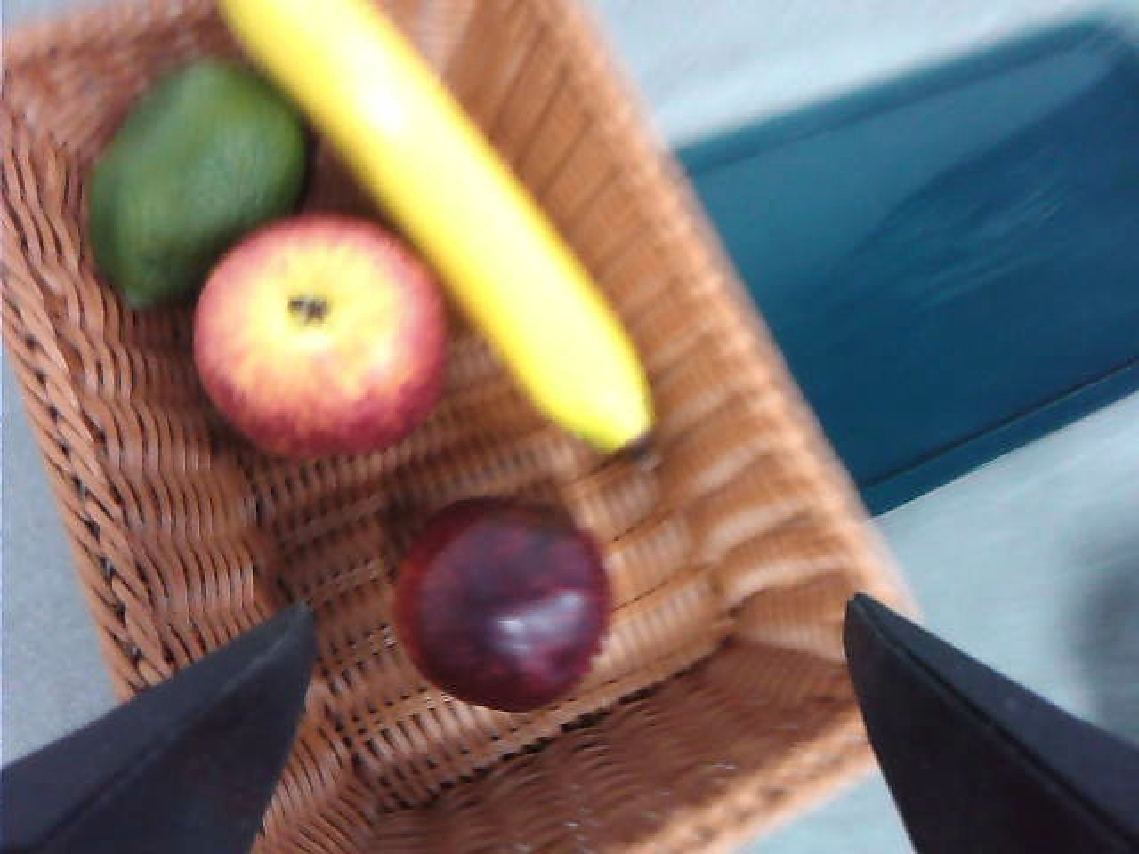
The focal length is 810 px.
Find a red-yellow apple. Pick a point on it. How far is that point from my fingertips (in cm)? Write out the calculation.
Where the fingertips would meet: pixel (589, 622), depth ≈ 12.3 cm
Red-yellow apple: pixel (323, 331), depth ≈ 21.8 cm
Forward = object depth - fingertip depth = 21.8 - 12.3 = 9.5 cm
Right of the fingertips ≈ -7.1 cm
Down from the fingertips ≈ -5.6 cm
Straight-line distance = √(forward² + right² + down²) = √(9.5² + (-7.1)² + (-5.6)²) = 13.1 cm
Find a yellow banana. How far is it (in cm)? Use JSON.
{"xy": [447, 214], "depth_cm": 25.8}
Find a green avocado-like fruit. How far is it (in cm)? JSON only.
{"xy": [193, 169], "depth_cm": 24.1}
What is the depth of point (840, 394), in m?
0.31
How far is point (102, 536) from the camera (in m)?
0.21
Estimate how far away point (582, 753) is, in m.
0.25
